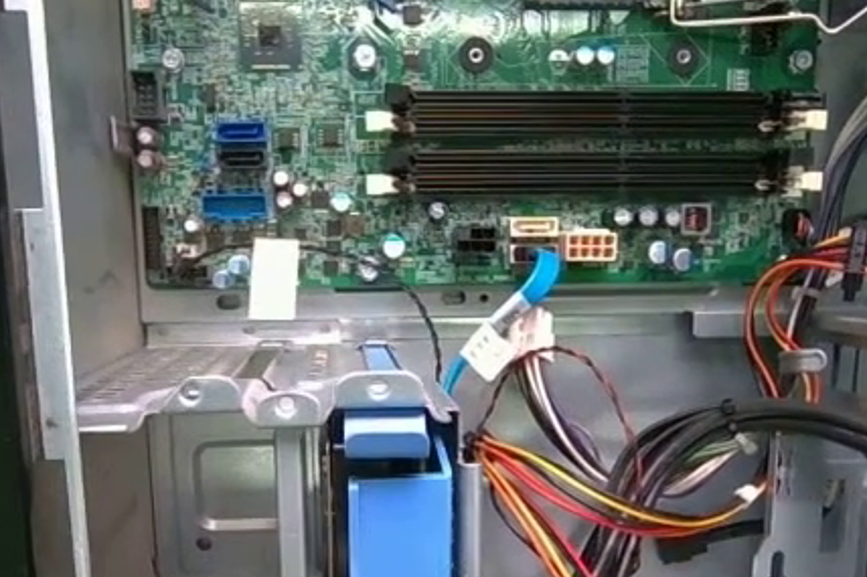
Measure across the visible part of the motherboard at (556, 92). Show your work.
Physical size: about 23.9 cm
Edges: (130, 92), (813, 92)
Size in pixels = 813 - 130 = 683 px
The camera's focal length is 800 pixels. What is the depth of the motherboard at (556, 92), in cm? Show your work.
Distance from the camera = focal length * physical size / size in pixels = 800 * 23.9 / 683 = 28.0 cm
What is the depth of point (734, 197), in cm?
29.5
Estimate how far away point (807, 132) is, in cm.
29.3
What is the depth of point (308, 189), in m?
0.28
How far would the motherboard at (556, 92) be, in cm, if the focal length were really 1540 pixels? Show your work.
Distance from the camera = focal length * physical size / size in pixels = 1540 * 23.9 / 683 = 53.9 cm
